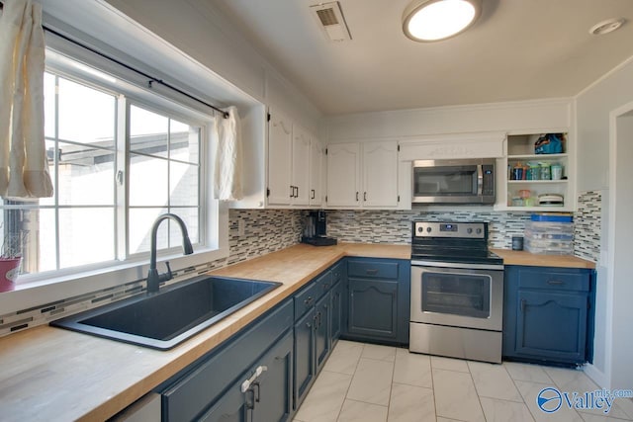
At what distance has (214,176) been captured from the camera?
183cm

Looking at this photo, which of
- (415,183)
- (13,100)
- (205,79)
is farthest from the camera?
(415,183)

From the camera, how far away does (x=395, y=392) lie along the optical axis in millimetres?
1994

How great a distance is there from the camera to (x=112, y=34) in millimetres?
1135

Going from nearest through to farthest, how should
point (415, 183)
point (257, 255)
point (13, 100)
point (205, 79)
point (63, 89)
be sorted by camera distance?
point (13, 100), point (63, 89), point (205, 79), point (257, 255), point (415, 183)

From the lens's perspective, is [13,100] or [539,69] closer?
[13,100]

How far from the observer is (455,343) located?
2.44 metres

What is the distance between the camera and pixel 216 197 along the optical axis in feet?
6.07

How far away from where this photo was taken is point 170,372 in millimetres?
797

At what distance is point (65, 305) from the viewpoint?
1.09 m

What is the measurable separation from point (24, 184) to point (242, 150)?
118cm

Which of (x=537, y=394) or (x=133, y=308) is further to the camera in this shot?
(x=537, y=394)

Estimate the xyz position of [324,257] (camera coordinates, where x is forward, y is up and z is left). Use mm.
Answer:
(2344, -370, -67)

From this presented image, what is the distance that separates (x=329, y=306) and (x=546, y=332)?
1725 millimetres

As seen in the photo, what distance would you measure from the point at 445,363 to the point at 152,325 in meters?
2.20

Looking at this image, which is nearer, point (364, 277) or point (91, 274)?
point (91, 274)

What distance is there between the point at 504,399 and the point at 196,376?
6.72 ft

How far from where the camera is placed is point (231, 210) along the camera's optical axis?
6.81ft

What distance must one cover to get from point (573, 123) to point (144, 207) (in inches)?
134

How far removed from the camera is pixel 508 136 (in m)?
2.88

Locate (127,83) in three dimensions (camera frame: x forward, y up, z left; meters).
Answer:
(1.31, 0.57, 0.84)

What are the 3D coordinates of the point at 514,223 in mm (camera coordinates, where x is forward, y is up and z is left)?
(2914, -127, -1963)

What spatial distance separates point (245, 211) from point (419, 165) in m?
1.75
